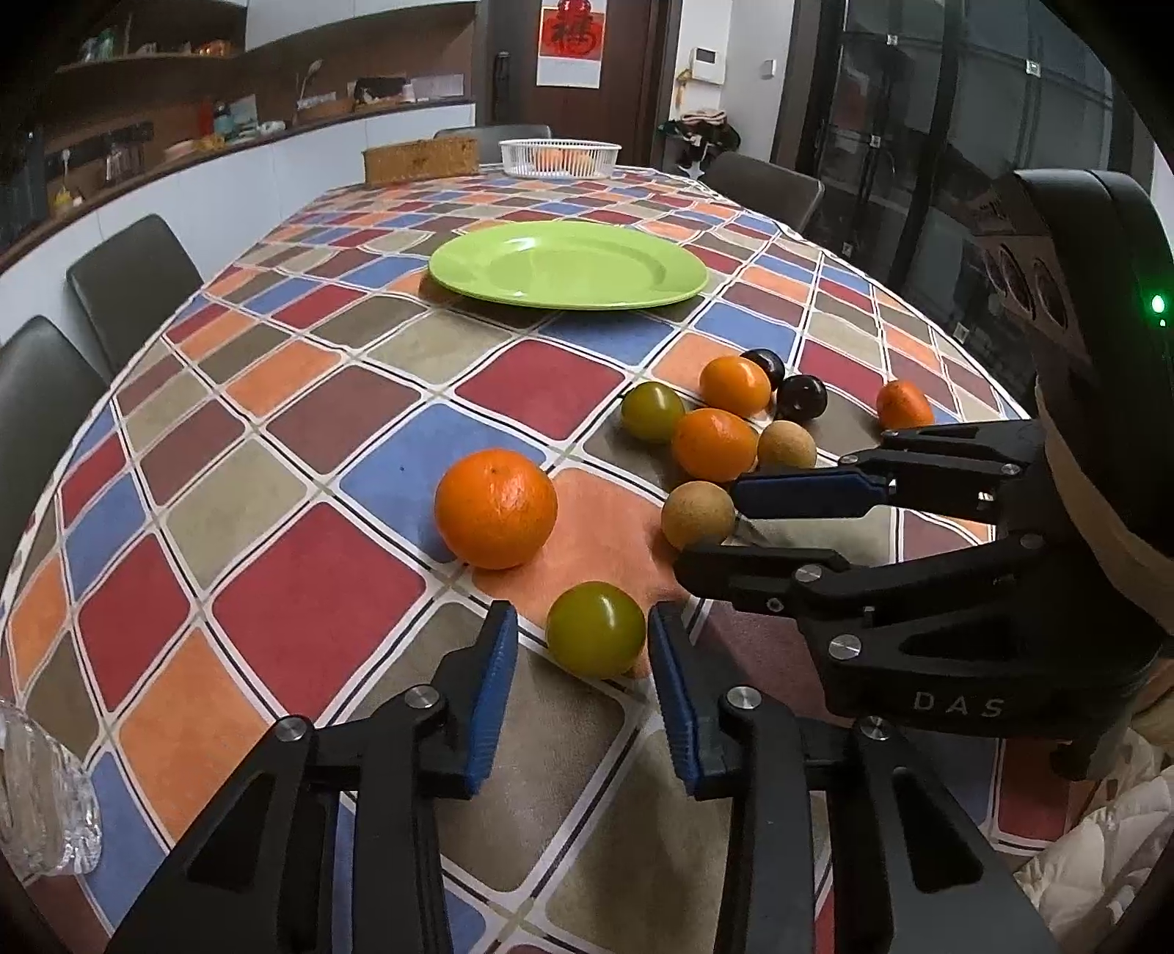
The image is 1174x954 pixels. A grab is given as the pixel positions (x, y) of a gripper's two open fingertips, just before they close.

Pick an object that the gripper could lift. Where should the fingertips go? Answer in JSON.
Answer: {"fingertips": [[412, 542], [587, 520]]}

